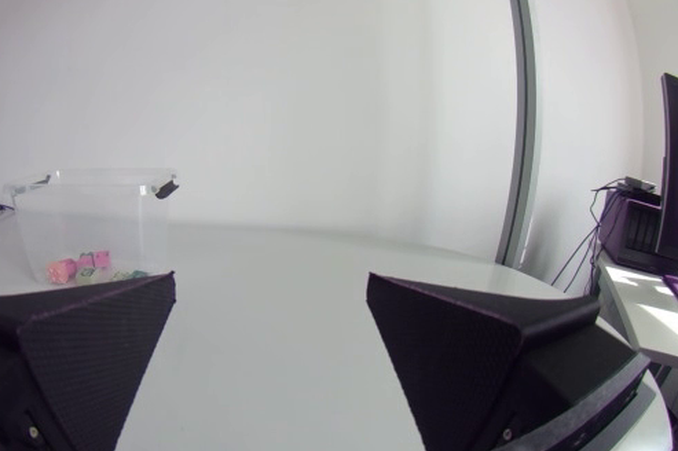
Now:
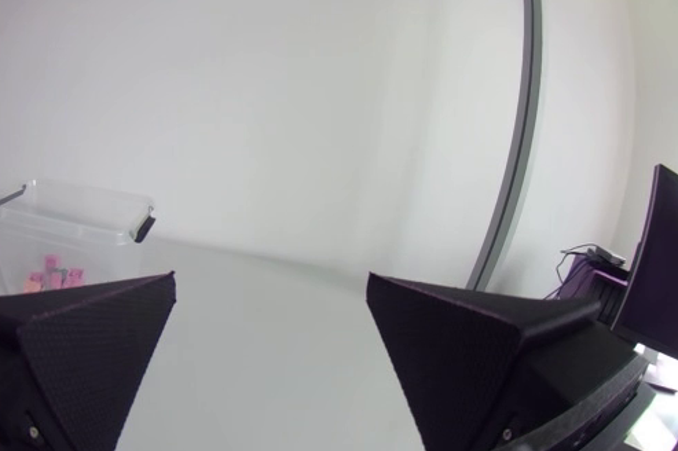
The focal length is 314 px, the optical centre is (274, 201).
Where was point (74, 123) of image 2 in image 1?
[93, 125]
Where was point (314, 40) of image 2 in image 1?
[310, 15]
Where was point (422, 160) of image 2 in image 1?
[435, 115]
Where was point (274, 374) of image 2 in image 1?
[311, 325]
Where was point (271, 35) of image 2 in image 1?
[270, 16]
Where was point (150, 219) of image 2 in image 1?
[173, 184]
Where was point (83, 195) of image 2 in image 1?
[105, 177]
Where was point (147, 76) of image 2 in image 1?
[159, 70]
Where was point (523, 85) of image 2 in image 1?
[515, 23]
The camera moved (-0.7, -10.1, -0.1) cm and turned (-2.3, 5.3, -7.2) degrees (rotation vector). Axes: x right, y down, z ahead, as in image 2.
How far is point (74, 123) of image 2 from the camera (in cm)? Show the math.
In image 1: (93, 125)
Lens distortion: too large to triangulate
Depth by eye ≈ 71.1 cm
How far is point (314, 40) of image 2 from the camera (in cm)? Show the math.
In image 1: (310, 15)
Lens distortion: too large to triangulate
Depth by eye ≈ 69.0 cm
